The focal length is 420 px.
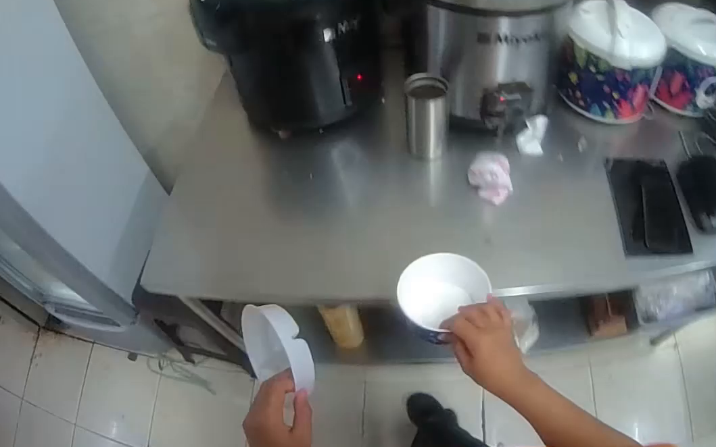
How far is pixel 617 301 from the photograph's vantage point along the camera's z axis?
100.1cm

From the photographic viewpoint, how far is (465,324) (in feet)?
1.612

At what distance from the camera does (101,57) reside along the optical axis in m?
1.113

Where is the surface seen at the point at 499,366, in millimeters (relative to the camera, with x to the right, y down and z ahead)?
(159, 169, 443)

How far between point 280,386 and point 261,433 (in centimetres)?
5.6

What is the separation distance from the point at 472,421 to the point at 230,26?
1306 millimetres

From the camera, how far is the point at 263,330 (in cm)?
49.4

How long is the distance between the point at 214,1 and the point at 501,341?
2.369ft

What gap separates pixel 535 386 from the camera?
41.7 centimetres

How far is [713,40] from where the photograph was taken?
2.189ft

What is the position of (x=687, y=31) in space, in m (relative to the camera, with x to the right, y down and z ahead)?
(0.774, -0.416, 0.668)

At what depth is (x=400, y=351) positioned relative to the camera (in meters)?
1.300

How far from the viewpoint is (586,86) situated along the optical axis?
0.794 meters

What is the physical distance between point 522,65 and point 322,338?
40.50 inches

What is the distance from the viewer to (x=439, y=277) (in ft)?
1.937

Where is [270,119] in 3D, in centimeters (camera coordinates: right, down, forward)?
(-21.3, -24.7, 97.1)

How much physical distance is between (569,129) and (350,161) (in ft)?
1.817

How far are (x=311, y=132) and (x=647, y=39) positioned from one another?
0.834m
